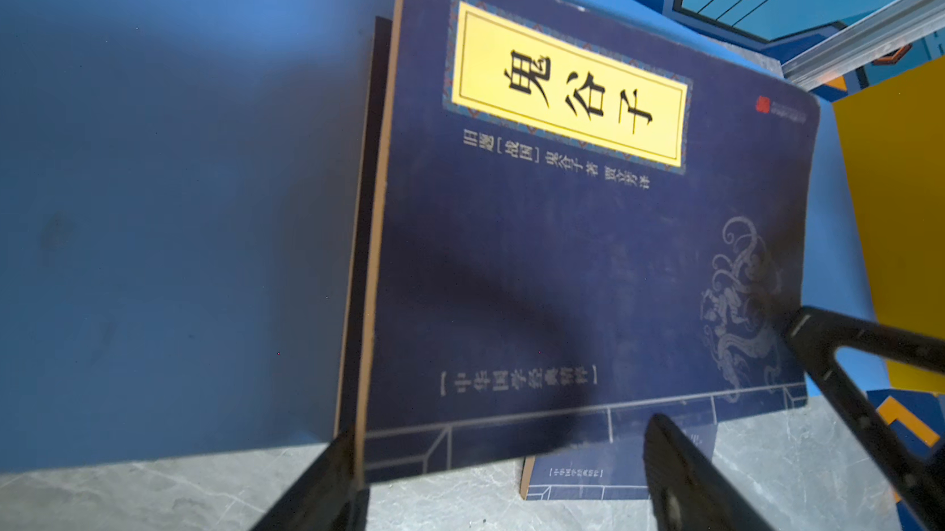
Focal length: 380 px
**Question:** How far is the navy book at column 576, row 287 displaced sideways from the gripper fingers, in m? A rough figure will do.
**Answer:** 0.02 m to the right.

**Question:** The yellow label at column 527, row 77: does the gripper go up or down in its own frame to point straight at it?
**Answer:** It's up.

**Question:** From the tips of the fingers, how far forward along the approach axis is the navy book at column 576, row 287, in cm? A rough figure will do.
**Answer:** It's 4 cm.

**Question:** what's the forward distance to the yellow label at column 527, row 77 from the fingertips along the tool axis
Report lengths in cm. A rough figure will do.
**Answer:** 6 cm from the fingertips.

